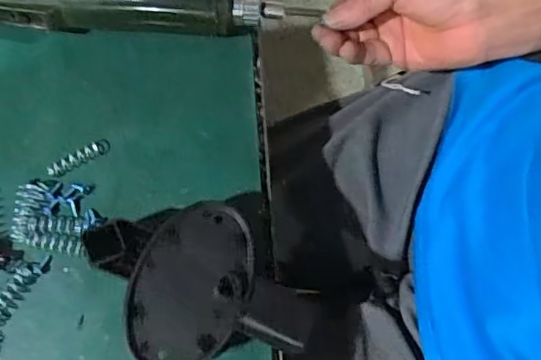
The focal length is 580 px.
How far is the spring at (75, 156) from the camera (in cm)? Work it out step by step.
Edges: (47, 173), (109, 142)
Real size ≈ 4.7 cm
Apparent size = sqrt((109 - 47)^2 + (173 - 142)^2) = 69 px
Distance from the camera = focal length * real size / apparent size = 580 * 4.7 / 69 = 39.5 cm
